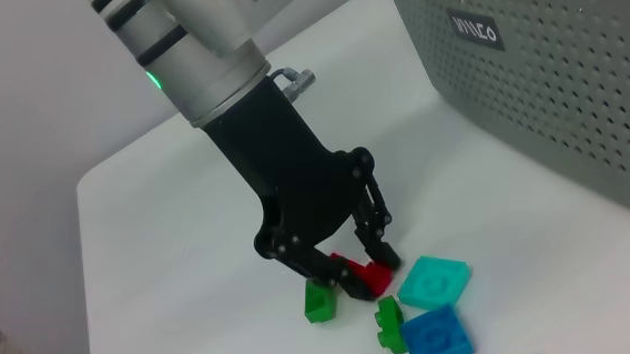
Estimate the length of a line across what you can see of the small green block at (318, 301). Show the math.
Actual size ≈ 2.0 cm
Endpoints: (305, 301), (335, 301)
Size in pixels = 335 - 305 = 30 px
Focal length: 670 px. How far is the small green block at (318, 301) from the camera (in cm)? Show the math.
Depth = focal length * actual size / size in pixels = 670 * 2.0 / 30 = 44.7 cm
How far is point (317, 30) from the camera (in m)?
0.814
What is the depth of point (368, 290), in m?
0.418
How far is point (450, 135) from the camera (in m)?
0.514
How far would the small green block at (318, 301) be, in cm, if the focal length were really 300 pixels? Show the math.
Depth = focal length * actual size / size in pixels = 300 * 2.0 / 30 = 20.0 cm
